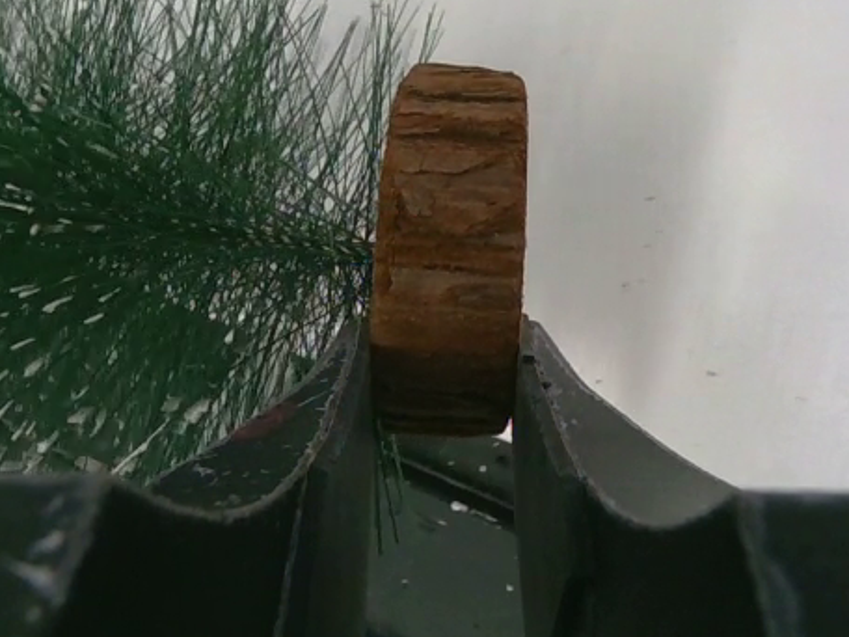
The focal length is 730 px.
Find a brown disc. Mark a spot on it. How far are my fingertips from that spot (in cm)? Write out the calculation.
Where the fingertips would meet: at (450, 338), depth ≈ 14.9 cm
Brown disc: at (451, 246), depth ≈ 12.3 cm
Forward = object depth - fingertip depth = 12.3 - 14.9 = -2.6 cm
Right of the fingertips ≈ 0.1 cm
Down from the fingertips ≈ -1.9 cm
Total distance = √(forward² + right² + down²) = √((-2.6)² + 0.1² + (-1.9)²) = 3.2 cm
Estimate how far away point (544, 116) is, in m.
0.271
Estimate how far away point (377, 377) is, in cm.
12.3
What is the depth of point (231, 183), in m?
0.161
